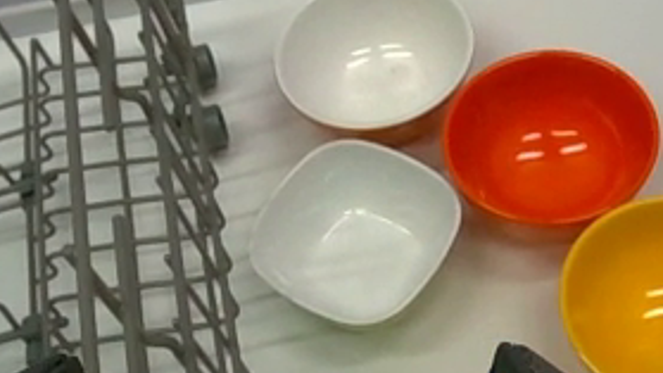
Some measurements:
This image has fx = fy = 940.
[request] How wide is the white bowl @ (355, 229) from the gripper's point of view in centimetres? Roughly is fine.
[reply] It measures about 10 centimeters.
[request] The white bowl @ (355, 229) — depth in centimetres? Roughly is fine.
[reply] It's 53 centimeters away.
